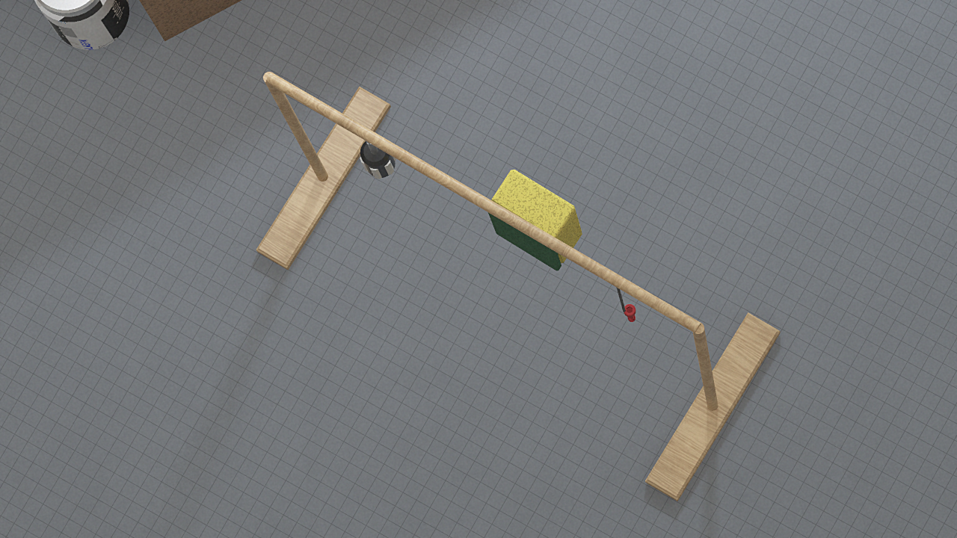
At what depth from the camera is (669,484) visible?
327.3 cm

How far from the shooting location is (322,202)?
10.982ft

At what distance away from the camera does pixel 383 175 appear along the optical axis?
3123mm

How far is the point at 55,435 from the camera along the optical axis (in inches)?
131.44

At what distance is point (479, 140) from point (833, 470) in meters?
0.40

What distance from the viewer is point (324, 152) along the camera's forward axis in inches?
132.13

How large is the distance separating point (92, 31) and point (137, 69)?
64mm

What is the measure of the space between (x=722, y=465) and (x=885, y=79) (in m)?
0.34

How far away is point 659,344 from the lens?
331.0 centimetres

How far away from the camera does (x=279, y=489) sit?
3.31 m

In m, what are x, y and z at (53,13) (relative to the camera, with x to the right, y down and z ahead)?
(-0.343, -0.207, 3.307)

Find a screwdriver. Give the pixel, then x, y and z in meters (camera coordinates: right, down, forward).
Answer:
(377, 161), at (-0.076, -0.081, 3.090)

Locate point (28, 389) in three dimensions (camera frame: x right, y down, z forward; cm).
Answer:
(-36.8, 9.9, 334.9)

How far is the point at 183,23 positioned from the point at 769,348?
55.4 centimetres

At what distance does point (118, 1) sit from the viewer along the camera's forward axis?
11.004 ft
